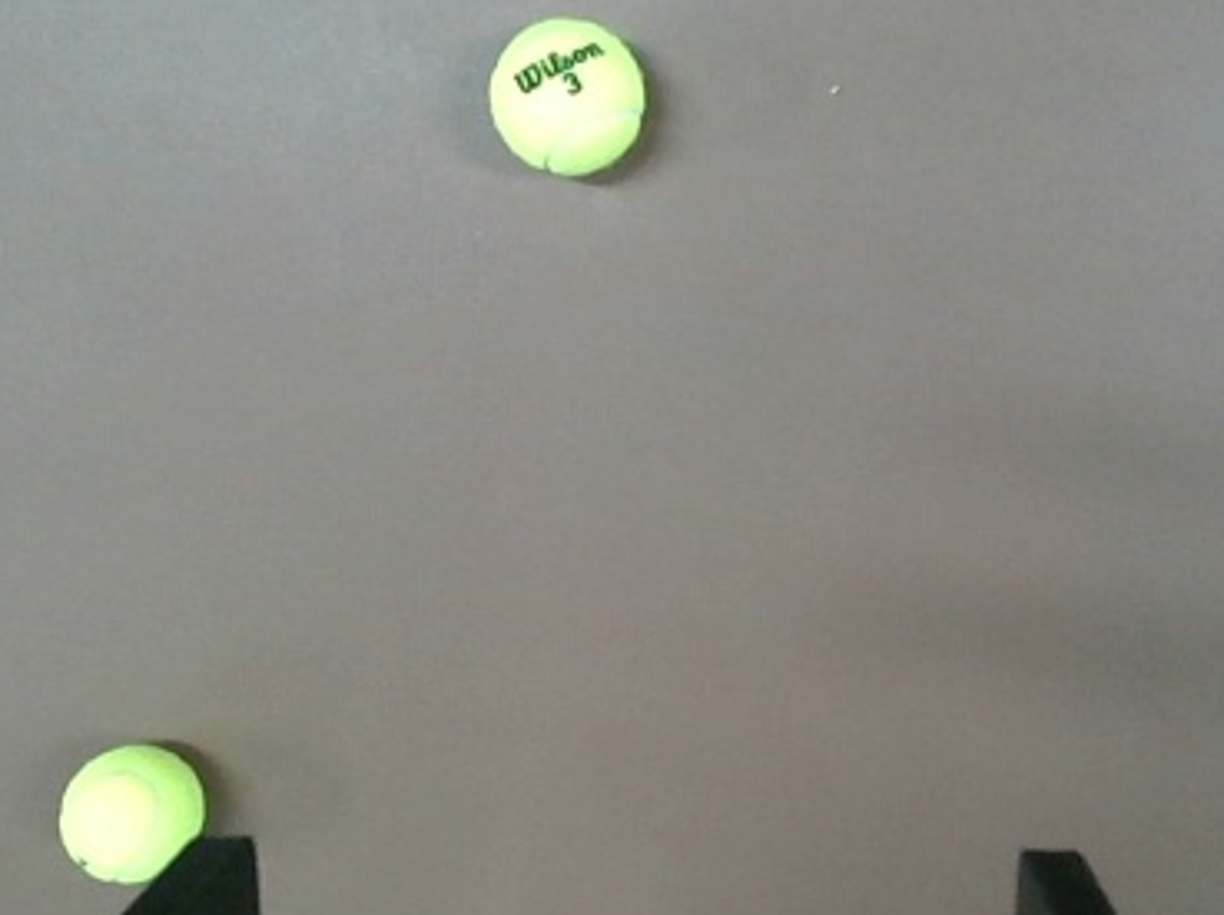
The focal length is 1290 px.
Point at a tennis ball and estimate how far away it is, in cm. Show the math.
Pixel: (565, 87)
Endpoints: (496, 73), (641, 121)
Span in the image = √((641 − 496)² + (121 − 73)²) = 153 px
Physical span ≈ 6.7 cm
Depth = focal length × physical span / span in the image = 1290 × 6.7 / 153 = 56.5 cm
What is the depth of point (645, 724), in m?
0.67
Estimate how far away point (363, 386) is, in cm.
64.7
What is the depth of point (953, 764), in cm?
67.0
